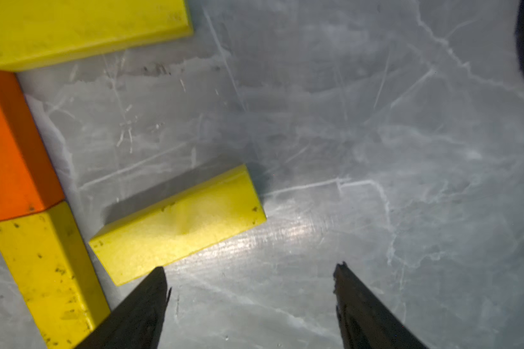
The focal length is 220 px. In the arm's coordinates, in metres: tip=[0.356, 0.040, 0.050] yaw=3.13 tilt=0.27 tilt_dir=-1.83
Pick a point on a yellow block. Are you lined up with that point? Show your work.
Yellow block: pixel (216, 210)
Where the gripper would land: (248, 230)
Offset right in the picture ~ -0.018 m
Offset up in the picture ~ 0.020 m
Picture right, in the arm's axes = (cos(yaw), sin(yaw)) = (cos(3.13), sin(3.13)) = (-1.000, 0.012)
Picture up, in the arm's axes = (-sin(yaw), cos(yaw)) = (-0.012, -1.000)
Move = offset right * picture right + offset up * picture up = -0.018 * (-1.000, 0.012) + 0.020 * (-0.012, -1.000) = (0.018, -0.020) m
New position = tip + move = (0.356, 0.040) + (0.018, -0.020) = (0.374, 0.020) m
Distance to move = sqrt(0.018**2 + (-0.020)**2) = 0.027 m
Lined up (within 0.02 m)? 0.027 >= 0.02, so no
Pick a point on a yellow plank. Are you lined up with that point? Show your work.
Yellow plank: pixel (40, 242)
Where the gripper would land: (248, 230)
Offset right in the picture ~ -0.108 m
Offset up in the picture ~ 0.005 m (measured parallel to the ground, though from here the point appears below the landing spot)
Picture right, in the arm's axes = (cos(yaw), sin(yaw)) = (cos(3.13), sin(3.13)) = (-1.000, 0.012)
Picture up, in the arm's axes = (-sin(yaw), cos(yaw)) = (-0.012, -1.000)
Move = offset right * picture right + offset up * picture up = -0.108 * (-1.000, 0.012) + 0.005 * (-0.012, -1.000) = (0.108, -0.006) m
New position = tip + move = (0.356, 0.040) + (0.108, -0.006) = (0.464, 0.034) m
Distance to move = sqrt(0.108**2 + (-0.006)**2) = 0.108 m
Lined up (within 0.02 m)? 0.108 >= 0.02, so no
